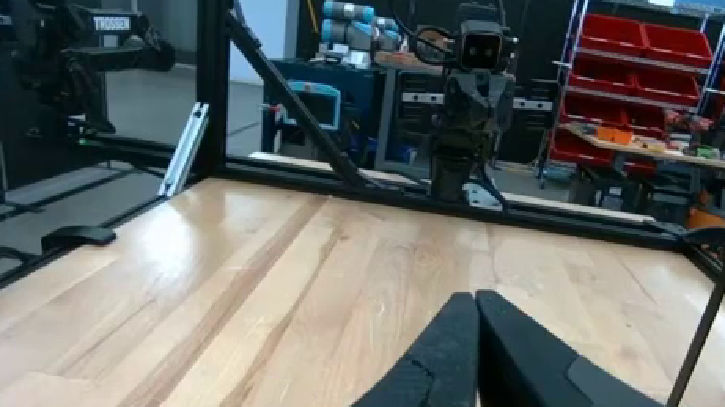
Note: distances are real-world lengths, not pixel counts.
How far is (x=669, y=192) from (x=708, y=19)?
175.4 centimetres

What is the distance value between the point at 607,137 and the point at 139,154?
2728 millimetres

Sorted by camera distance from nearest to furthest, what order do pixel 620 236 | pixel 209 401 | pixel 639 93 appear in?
pixel 209 401, pixel 620 236, pixel 639 93

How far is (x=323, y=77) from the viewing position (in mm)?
2541

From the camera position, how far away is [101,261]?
1.642 ft

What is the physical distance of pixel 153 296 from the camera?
0.451 meters

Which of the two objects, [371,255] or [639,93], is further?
[639,93]

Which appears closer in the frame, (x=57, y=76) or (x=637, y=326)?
(x=637, y=326)

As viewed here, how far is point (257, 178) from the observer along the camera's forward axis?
0.779m

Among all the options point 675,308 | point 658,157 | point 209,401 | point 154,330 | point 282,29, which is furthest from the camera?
point 282,29

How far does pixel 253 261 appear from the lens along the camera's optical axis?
1.746 ft

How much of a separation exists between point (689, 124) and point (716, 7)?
1506 mm

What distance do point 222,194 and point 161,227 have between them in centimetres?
13.7

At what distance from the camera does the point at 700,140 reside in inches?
107.82

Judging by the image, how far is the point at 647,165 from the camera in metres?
2.875

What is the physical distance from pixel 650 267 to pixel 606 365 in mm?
282

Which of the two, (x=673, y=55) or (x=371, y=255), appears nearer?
(x=371, y=255)

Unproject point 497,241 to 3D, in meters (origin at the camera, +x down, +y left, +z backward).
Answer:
(0.050, -0.180, -0.661)

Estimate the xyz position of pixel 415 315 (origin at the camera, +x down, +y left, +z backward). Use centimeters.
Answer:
(10.3, -5.0, -46.2)

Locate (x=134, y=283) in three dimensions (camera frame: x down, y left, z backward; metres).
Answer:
(0.071, 0.199, -0.468)

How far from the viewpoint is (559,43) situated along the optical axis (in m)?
3.630

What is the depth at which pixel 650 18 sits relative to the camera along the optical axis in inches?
141.04

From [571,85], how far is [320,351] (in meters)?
3.565
